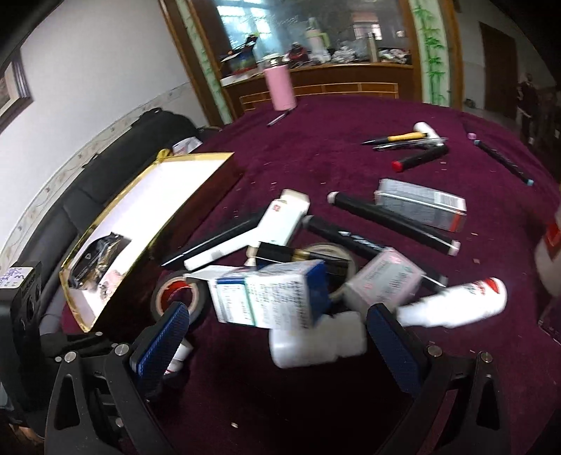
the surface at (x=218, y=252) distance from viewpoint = 21.6 centimetres
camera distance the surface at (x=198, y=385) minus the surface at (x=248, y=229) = -9.2 centimetres
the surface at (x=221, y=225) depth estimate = 26.3 centimetres
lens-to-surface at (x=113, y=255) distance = 26.7 centimetres
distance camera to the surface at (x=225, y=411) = 12.1 centimetres
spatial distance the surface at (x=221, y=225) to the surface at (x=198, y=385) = 18.6 centimetres
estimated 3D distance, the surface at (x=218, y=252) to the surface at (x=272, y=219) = 6.5 centimetres
